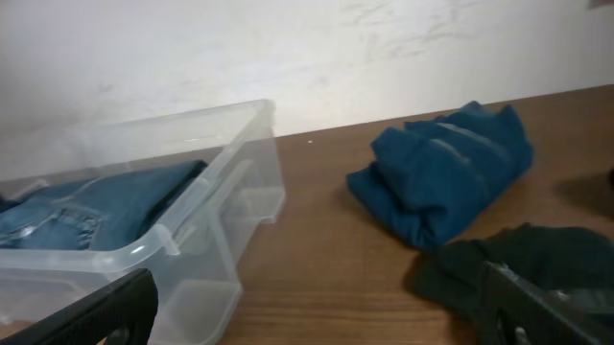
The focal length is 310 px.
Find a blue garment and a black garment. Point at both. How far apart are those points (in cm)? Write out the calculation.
Blue garment: pixel (448, 163), depth: about 28.6 cm
Black garment: pixel (561, 258), depth: about 22.6 cm
Offset across the image: about 9.0 cm
Depth offset = 28.6 - 22.6 = 6.0 cm
Distance = sqrt(offset across the image^2 + depth offset^2) = sqrt(9.0^2 + 6.0^2) = 10.8 cm
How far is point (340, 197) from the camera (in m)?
0.416
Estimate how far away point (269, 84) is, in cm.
59.8
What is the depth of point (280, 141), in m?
0.620
